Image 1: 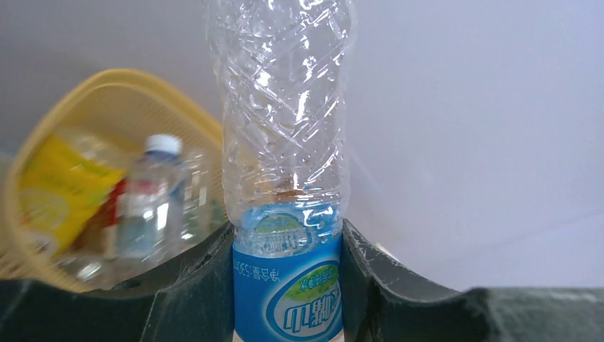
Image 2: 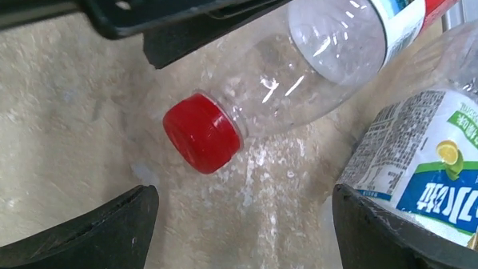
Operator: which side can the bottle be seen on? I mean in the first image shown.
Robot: left
